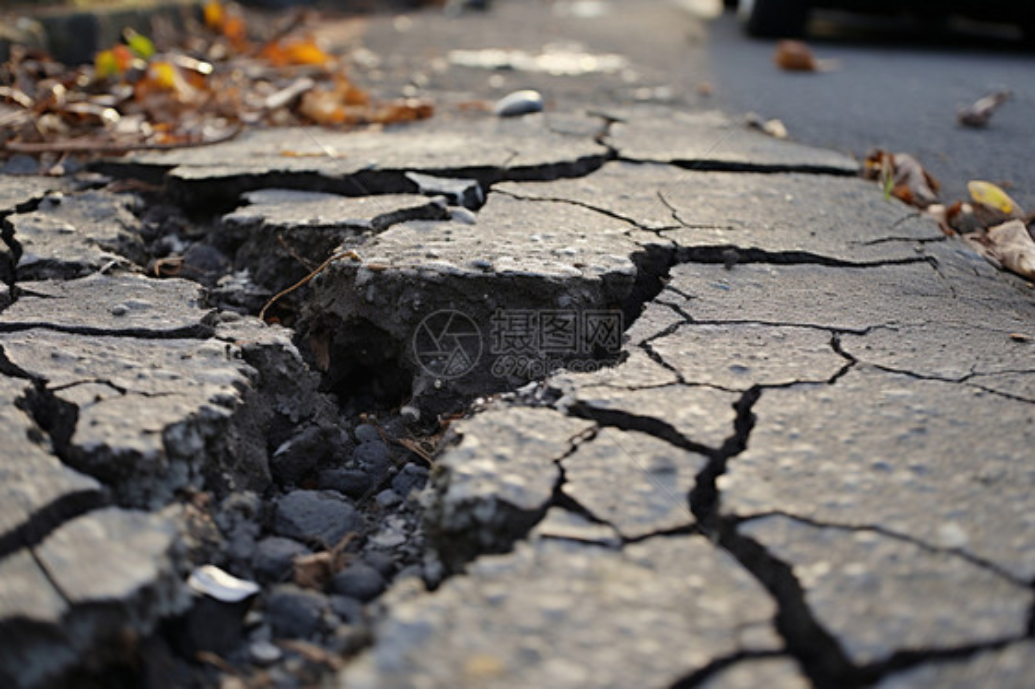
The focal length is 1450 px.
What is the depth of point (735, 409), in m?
0.876
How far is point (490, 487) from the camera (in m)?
0.816
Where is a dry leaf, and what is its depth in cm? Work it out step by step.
Location: (903, 177)
Endpoints: (868, 157), (936, 198)
Apparent span = √((936 − 868)² + (198 − 157)²) = 79 px
Actual span ≈ 7.0 cm
Depth = focal length × actual span ÷ apparent span = 1450 × 7.0 ÷ 79 = 128.5 cm
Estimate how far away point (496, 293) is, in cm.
98.1
